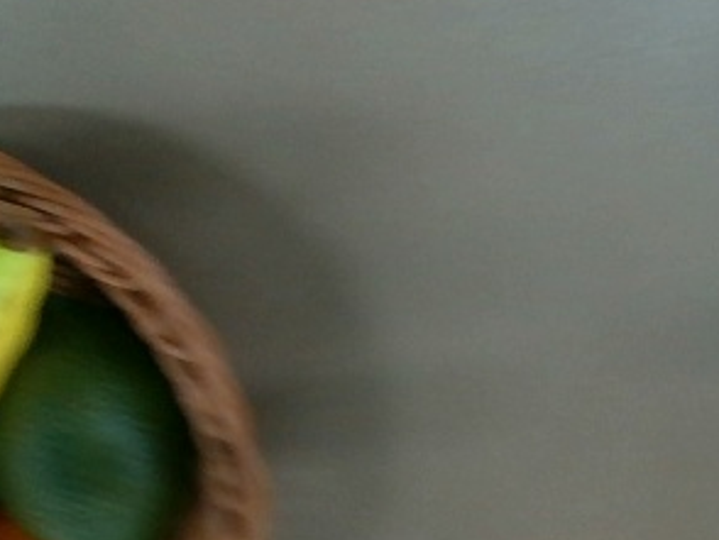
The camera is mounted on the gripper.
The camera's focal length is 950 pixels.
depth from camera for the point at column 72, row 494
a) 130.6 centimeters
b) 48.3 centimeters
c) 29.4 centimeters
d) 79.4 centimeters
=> c
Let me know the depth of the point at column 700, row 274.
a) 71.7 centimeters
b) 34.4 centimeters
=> b
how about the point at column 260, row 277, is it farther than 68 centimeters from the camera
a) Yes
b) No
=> b
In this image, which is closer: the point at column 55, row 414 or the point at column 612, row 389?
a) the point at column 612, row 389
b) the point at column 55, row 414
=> b
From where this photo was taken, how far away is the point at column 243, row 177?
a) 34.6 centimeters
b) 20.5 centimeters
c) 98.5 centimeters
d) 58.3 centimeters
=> a
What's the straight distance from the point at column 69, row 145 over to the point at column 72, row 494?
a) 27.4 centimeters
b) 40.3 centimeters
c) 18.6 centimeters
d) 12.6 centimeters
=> d
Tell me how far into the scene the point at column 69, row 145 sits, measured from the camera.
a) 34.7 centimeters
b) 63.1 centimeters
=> a
